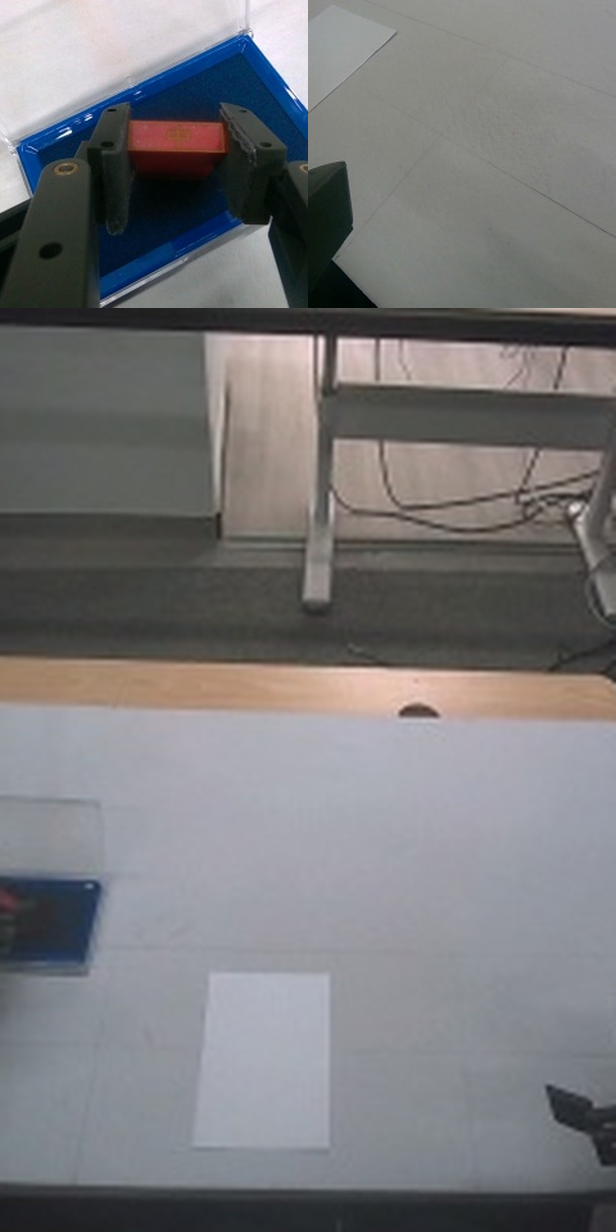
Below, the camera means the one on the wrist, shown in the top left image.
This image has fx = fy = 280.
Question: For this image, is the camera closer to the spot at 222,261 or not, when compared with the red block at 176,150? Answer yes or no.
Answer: no

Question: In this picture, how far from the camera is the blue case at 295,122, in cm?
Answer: approximately 12.9 cm

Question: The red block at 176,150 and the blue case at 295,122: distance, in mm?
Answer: approximately 68 mm

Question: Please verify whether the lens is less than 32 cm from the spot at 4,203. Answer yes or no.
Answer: yes

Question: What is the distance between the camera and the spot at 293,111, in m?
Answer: approximately 0.131 m

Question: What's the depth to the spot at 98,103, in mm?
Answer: approximately 144 mm

